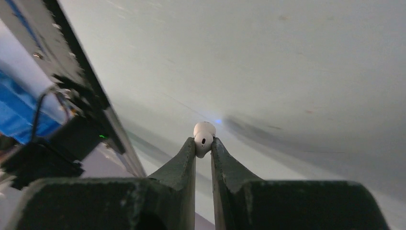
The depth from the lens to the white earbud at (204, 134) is 138mm.
